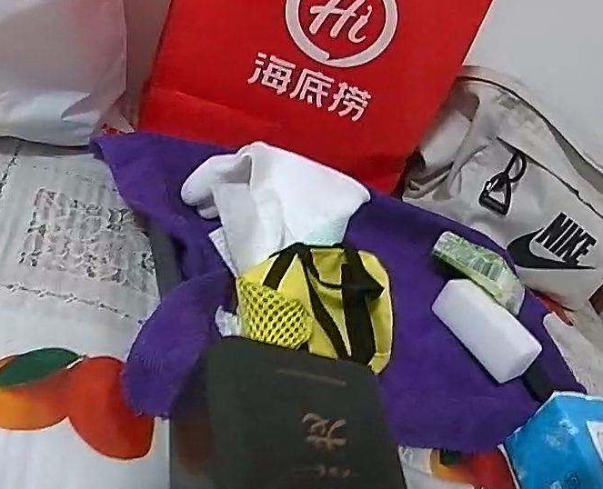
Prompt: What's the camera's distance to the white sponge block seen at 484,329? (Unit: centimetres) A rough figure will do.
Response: 39 cm

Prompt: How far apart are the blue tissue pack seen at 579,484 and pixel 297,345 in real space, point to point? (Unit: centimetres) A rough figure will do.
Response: 20 cm

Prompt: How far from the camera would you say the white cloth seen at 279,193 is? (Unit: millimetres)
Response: 330 mm

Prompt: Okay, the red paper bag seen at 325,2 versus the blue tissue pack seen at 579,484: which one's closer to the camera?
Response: the blue tissue pack

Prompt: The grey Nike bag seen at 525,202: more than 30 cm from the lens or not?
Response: yes

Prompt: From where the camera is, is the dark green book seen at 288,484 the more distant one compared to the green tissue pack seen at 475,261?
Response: no

